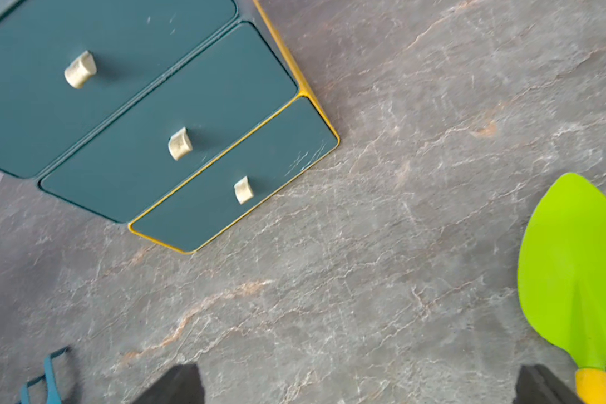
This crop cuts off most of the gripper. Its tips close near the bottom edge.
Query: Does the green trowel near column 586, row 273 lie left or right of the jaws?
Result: Right
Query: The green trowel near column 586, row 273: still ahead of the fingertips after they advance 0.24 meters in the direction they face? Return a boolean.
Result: False
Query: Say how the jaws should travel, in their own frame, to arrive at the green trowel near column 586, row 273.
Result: Right: 0.142 meters, down: 0.064 meters, forward: 0.120 meters
